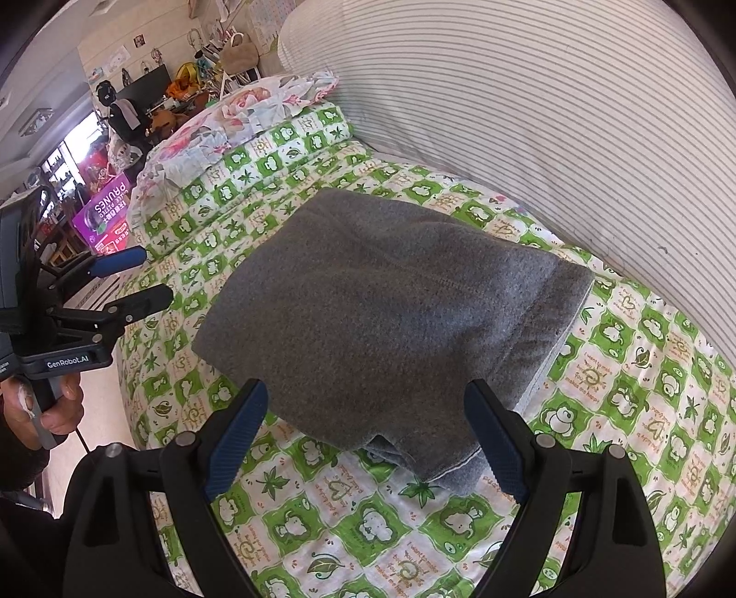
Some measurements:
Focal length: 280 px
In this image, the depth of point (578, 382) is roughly 0.169 meters.
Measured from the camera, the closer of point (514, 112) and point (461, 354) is point (461, 354).
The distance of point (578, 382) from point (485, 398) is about 0.145 meters.
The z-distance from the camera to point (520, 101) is 0.249 meters.
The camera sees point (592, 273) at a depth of 0.157 meters.
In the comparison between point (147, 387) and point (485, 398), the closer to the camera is point (485, 398).
